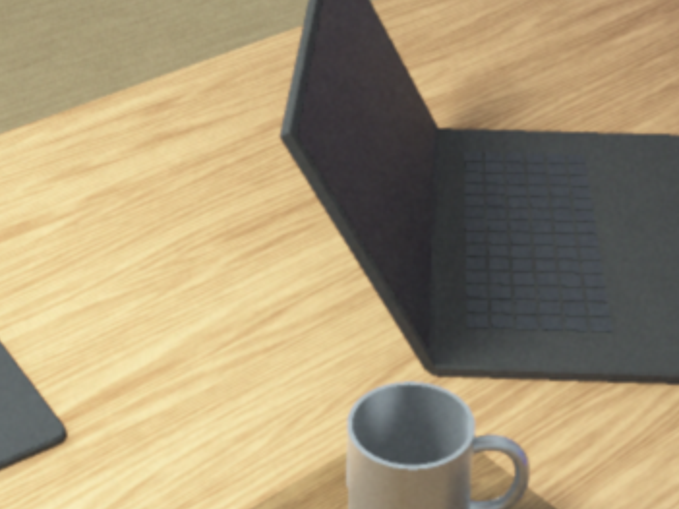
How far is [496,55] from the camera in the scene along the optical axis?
4.509ft

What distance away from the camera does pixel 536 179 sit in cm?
114.3

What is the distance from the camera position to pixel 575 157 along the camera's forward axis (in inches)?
46.17

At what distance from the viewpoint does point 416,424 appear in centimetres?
80.6

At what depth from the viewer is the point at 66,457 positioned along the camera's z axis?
2.881ft

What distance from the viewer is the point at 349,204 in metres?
0.886

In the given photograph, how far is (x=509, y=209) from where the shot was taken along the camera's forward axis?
1102 mm
